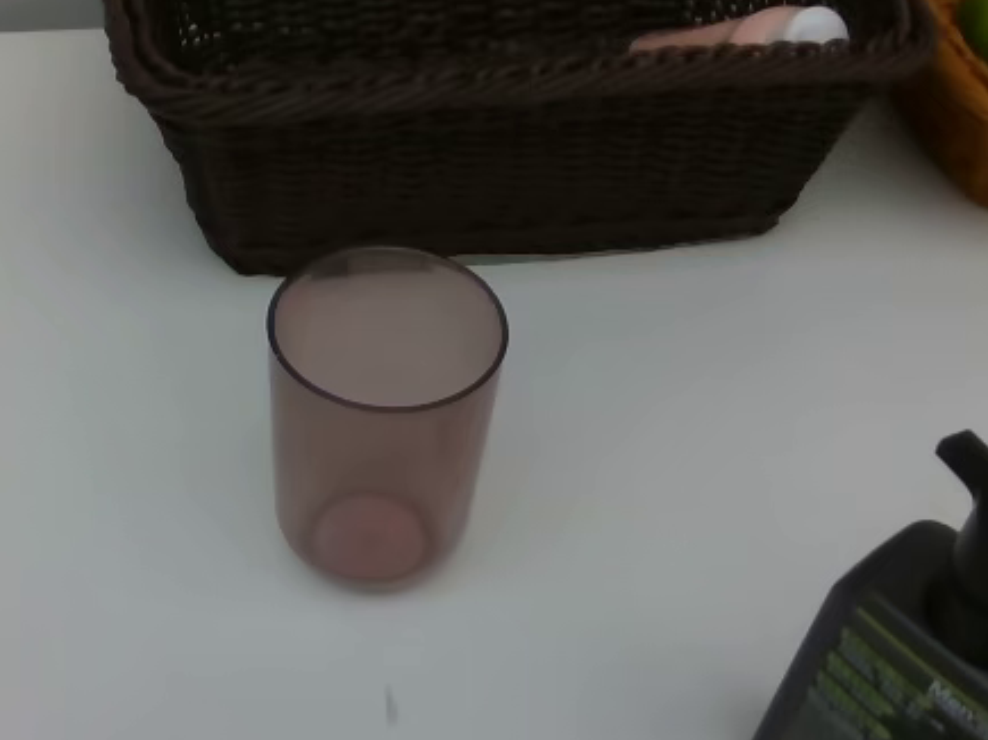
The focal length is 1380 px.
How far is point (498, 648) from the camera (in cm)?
44.6
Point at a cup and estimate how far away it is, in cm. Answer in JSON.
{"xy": [384, 423], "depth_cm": 38.0}
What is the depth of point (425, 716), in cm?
42.8
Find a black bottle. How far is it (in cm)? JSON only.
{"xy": [914, 663], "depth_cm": 33.5}
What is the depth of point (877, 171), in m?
0.610
